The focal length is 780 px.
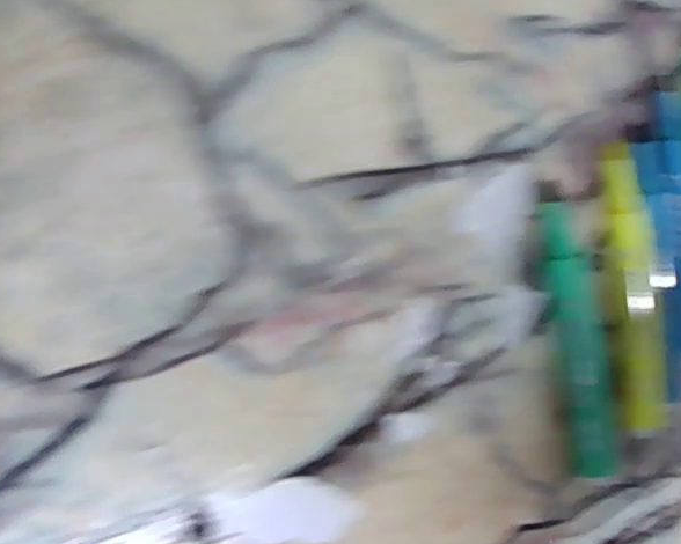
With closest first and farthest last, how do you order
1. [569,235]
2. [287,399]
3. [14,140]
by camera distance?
1. [14,140]
2. [287,399]
3. [569,235]

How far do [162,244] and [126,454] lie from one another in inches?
2.06

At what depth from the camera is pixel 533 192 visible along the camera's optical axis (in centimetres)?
25.4

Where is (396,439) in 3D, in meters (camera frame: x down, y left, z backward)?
(0.050, -0.017, -0.230)

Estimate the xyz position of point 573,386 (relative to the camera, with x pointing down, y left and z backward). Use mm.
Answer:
(41, -85, -268)

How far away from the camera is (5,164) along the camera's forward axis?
0.514 ft

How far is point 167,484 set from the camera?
0.188m

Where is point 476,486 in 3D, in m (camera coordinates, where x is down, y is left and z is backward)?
(0.073, -0.047, -0.255)

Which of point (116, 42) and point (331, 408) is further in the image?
point (331, 408)

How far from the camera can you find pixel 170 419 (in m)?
0.187

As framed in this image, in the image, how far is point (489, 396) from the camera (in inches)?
9.91

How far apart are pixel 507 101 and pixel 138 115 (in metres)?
0.124

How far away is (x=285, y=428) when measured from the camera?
8.14 inches

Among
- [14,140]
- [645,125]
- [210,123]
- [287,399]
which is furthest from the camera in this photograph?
[645,125]

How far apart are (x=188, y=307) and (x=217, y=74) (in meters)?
0.057

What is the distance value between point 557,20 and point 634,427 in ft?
0.540

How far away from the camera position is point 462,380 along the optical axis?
0.244 metres

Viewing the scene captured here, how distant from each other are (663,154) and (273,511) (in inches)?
8.05

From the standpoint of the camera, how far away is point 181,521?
0.192 m

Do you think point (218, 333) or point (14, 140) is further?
point (218, 333)

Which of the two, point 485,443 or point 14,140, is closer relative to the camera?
point 14,140

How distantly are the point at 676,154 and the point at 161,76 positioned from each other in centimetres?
21.2

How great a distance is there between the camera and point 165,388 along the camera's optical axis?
18.5 cm
